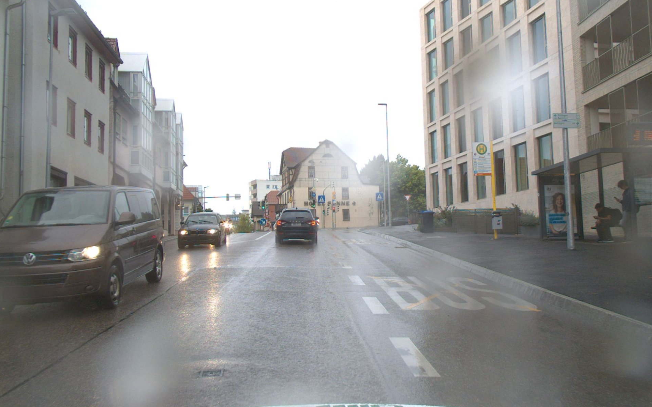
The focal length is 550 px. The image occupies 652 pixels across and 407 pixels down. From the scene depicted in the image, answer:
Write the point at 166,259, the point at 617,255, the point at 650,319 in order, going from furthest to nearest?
the point at 617,255, the point at 166,259, the point at 650,319

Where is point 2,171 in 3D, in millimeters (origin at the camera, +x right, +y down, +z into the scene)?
(-9400, -878, 16108)

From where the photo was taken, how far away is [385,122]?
5214 cm

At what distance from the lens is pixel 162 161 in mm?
40201

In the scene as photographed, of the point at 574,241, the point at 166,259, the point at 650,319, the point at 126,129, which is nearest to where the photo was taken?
the point at 650,319

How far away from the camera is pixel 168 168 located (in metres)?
40.5

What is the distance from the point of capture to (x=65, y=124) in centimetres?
2093

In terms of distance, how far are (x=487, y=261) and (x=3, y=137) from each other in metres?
14.1

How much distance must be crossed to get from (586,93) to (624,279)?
1539 cm

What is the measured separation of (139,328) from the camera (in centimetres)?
706

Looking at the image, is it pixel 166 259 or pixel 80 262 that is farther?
pixel 166 259

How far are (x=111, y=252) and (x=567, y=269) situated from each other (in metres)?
9.00

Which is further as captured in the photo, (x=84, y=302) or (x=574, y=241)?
(x=574, y=241)

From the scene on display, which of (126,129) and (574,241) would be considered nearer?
(574,241)

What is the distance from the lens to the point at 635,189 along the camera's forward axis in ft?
51.7

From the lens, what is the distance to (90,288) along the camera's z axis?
27.7 feet

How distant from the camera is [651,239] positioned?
16218mm

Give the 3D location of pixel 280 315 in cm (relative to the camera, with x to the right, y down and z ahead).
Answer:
(-63, 149, 769)

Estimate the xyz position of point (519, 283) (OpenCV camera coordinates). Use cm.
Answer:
(374, 147, 1060)

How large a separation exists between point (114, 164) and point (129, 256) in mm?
19668

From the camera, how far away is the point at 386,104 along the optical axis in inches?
1858

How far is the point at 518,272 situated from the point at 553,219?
958 cm

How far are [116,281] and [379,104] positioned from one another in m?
40.5
